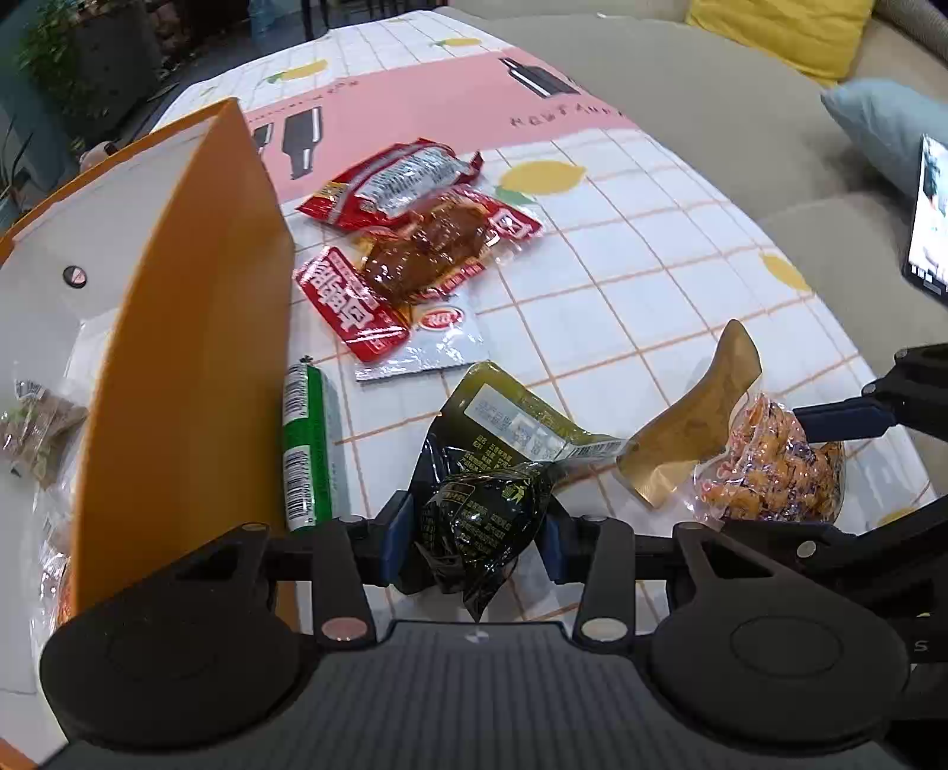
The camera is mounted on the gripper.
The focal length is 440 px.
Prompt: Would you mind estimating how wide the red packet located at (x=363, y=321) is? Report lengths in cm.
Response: 2.6 cm, roughly.

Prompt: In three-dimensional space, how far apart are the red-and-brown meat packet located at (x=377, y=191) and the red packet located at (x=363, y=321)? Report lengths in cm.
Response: The distance is about 9.5 cm.

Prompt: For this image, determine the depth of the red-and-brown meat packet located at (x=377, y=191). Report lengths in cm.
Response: It's 24.3 cm away.

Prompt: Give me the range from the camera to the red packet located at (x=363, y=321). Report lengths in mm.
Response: The red packet located at (x=363, y=321) sits about 208 mm away.

